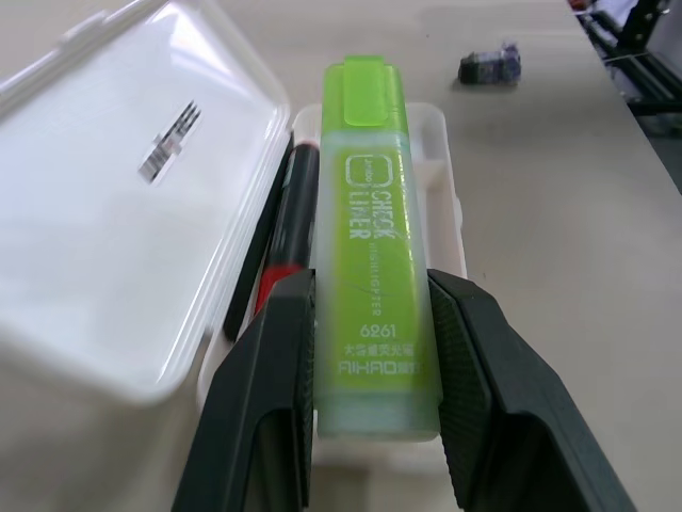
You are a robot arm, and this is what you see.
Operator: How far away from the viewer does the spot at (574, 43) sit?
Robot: 0.337 m
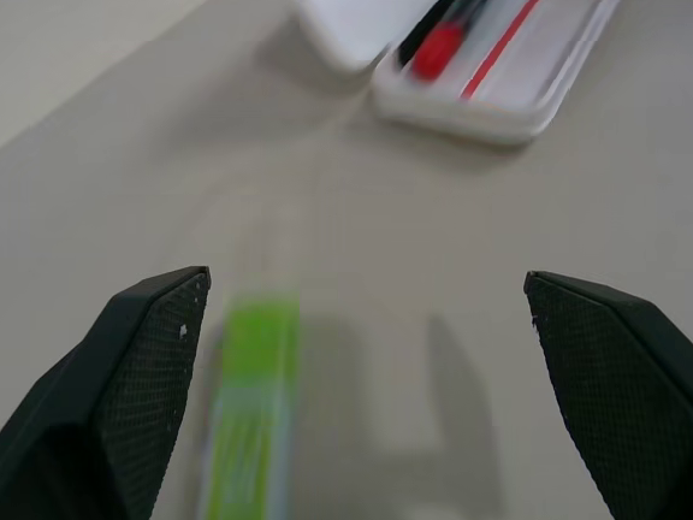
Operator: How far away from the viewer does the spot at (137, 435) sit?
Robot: 0.066 m
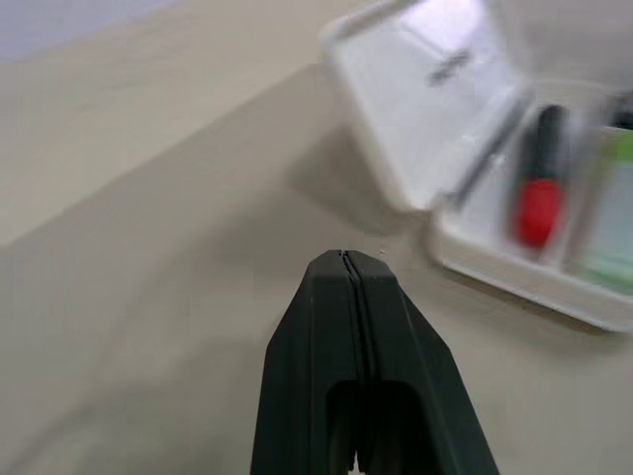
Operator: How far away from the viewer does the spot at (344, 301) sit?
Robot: 0.069 m
